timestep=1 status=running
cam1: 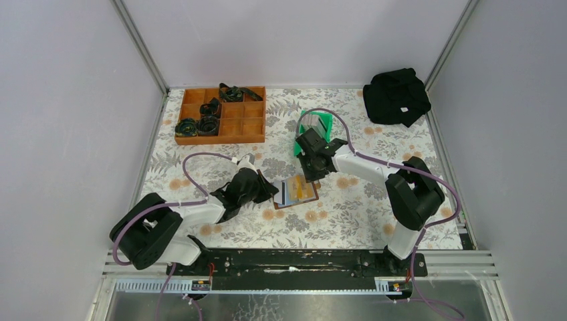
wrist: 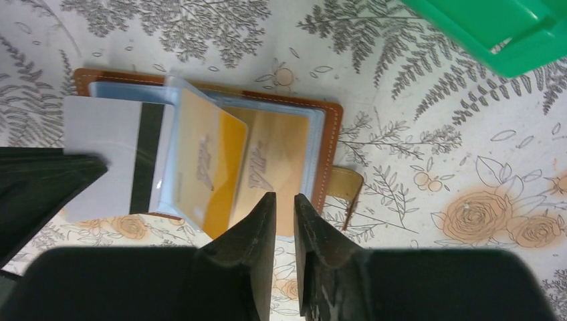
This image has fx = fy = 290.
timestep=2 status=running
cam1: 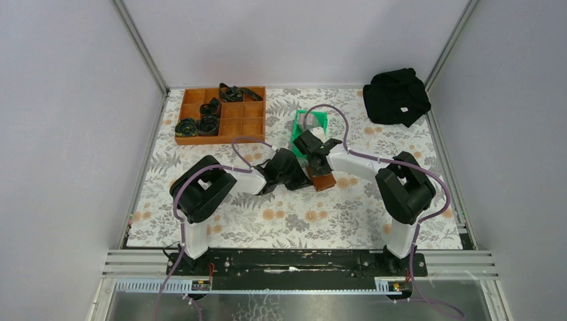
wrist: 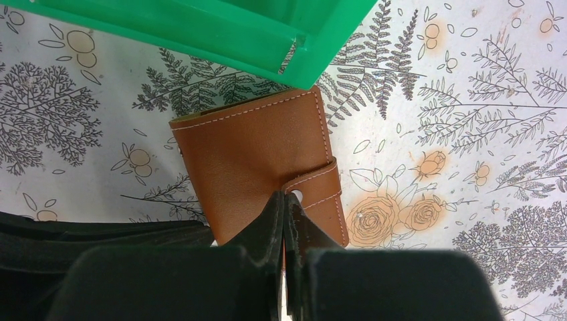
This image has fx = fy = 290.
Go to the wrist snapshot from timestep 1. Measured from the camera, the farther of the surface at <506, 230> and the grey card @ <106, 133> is the surface at <506, 230>.
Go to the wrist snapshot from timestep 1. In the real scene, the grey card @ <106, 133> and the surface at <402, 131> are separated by 16.8cm, point to point.
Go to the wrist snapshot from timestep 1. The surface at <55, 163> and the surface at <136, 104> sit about 5.0cm from each other.
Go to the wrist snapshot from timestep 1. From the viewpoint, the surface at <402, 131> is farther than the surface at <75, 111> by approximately 2.4cm.
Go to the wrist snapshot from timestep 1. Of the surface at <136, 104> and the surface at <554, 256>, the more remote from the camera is the surface at <554, 256>.
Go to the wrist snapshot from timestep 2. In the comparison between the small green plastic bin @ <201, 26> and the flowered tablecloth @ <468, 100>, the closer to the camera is the small green plastic bin.
